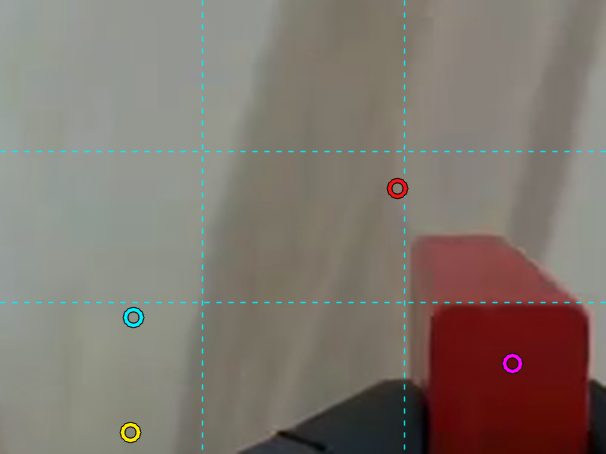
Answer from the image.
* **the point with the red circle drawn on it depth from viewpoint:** 29.8 centimetres.
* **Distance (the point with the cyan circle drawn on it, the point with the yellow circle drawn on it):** 3.4 centimetres.
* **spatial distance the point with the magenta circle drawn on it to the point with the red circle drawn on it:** 21.5 centimetres.
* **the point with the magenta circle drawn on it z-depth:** 8.5 centimetres.
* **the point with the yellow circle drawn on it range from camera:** 27.6 centimetres.
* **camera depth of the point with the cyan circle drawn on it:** 27.9 centimetres.
